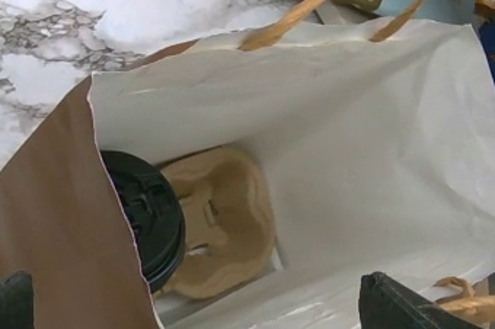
Where's the black lid relative to the claw, left or right?
A. right
B. left
B. left

Where's the bag at (380, 144) relative to the claw, left or right?
A. right
B. left
A. right

Given the gripper's current pointing direction, how far ahead of the fingertips is the black lid?
A. 4.7 inches
B. 10.1 inches
C. 2.2 inches
A. 4.7 inches

